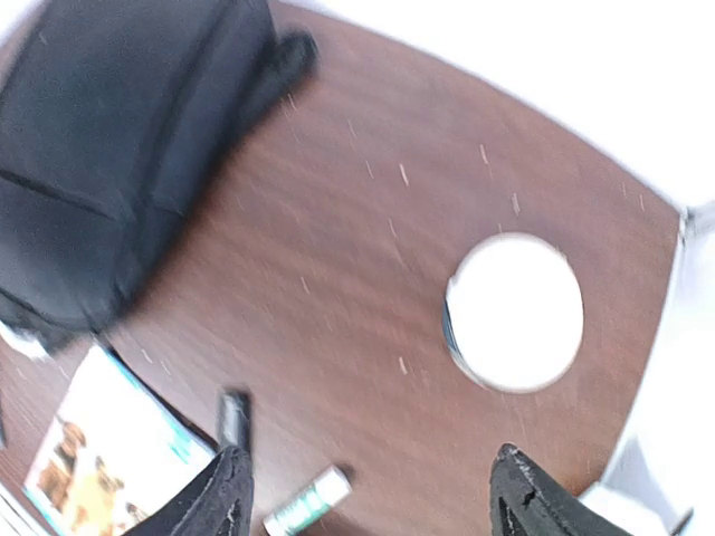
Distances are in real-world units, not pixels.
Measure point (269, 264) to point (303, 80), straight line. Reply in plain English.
The vector from point (269, 264) to point (303, 80) has a length of 7.8 in.
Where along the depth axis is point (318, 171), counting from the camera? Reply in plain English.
The distance from the camera to point (318, 171) comes out to 13.5 in.
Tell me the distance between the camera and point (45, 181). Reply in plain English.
From the lens, point (45, 181) is about 10.4 in away.
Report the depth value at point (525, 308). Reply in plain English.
The z-distance from the camera to point (525, 308) is 10.4 in.
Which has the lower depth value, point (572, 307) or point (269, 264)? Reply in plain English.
Between point (269, 264) and point (572, 307), the nearer to the camera turns out to be point (572, 307).
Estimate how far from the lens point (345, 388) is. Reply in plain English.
By my estimate, point (345, 388) is 12.0 in from the camera.
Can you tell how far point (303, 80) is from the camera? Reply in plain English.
Along the camera's viewing axis, point (303, 80) is 14.4 in out.
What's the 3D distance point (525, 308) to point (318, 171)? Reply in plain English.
The straight-line distance between point (525, 308) and point (318, 171) is 8.5 in.
